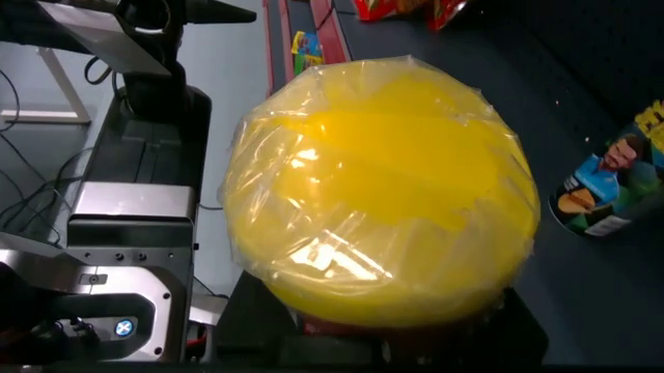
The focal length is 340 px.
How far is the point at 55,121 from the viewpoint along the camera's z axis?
4.571 feet

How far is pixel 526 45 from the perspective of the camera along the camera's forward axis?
0.521 m

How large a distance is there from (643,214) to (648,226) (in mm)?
87

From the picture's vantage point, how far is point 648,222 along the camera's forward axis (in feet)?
1.186

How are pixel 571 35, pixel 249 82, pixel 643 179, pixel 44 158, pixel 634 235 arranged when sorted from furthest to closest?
pixel 249 82 → pixel 44 158 → pixel 571 35 → pixel 634 235 → pixel 643 179

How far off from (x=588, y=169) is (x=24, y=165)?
1.688 metres

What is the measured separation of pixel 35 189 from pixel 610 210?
160.2cm

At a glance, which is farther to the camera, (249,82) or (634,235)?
(249,82)

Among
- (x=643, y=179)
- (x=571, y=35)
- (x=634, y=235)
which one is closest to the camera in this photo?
(x=643, y=179)

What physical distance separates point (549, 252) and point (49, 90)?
188.3cm

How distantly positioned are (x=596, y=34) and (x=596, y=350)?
0.380m

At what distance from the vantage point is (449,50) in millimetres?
534

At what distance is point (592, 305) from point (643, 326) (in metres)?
0.045

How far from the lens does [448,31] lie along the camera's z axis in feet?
1.881

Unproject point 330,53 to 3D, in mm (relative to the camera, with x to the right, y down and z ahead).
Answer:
(3, -207, 514)

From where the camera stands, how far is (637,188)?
28.4cm

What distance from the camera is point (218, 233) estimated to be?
1228mm

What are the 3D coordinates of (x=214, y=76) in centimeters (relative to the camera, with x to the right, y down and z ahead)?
(-56.6, -56.2, 167.6)

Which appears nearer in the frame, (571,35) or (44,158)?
(571,35)

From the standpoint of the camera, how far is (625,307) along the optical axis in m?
0.303

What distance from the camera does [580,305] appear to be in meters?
0.296

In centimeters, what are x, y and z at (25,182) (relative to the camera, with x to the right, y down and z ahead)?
(-110.2, -2.5, 123.0)

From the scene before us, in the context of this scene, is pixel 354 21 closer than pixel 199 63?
Yes
